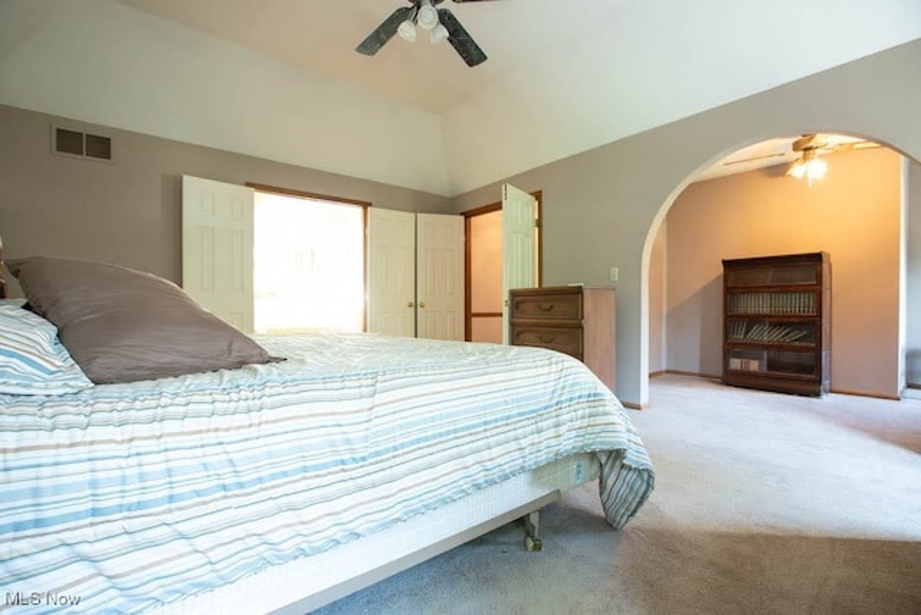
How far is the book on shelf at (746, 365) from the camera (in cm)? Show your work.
Edges: (728, 363), (760, 365)
True size: about 36.7 cm
Size in the image = sqrt((760 - 728)^2 + (365 - 363)^2) = 32 px
Focal length: about 400 px
Distance = focal length * true size / size in the image = 400 * 36.7 / 32 = 458.8 cm
